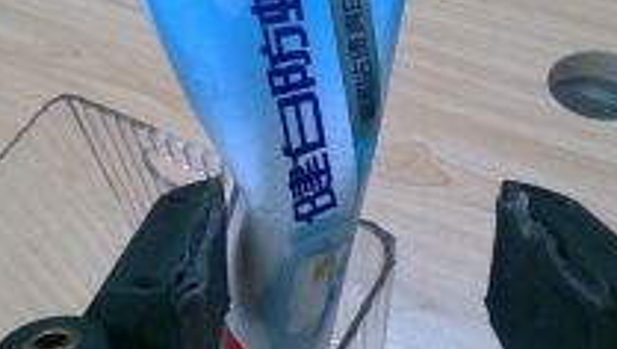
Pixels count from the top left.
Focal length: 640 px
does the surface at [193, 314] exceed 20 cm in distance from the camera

No.

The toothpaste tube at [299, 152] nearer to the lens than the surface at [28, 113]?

Yes.

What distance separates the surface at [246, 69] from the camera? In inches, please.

3.8 in.

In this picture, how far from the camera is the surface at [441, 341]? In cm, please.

24.5 cm.

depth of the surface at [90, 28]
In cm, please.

40.1 cm.

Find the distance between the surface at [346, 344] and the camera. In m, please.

0.128 m.

